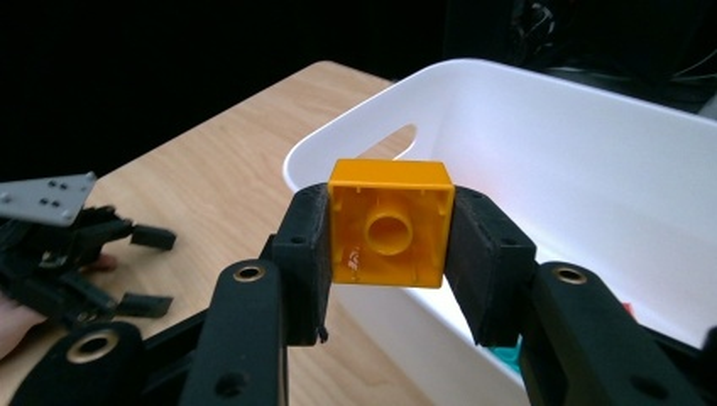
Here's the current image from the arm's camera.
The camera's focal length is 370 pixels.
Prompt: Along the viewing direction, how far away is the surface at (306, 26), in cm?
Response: Maybe 107.8 cm.

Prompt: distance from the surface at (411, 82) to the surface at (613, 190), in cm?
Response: Roughly 15.7 cm.

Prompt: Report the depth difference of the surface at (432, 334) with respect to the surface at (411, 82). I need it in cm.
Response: -11.5 cm.

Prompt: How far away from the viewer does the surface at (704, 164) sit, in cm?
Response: The depth is 20.0 cm.

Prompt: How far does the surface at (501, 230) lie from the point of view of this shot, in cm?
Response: Roughly 8.0 cm.

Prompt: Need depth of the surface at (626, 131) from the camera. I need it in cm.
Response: Roughly 22.1 cm from the viewpoint.

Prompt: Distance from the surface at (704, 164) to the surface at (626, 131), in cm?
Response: Straight line: 4.1 cm.

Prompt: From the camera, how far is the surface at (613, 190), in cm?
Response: It's 24.6 cm away.

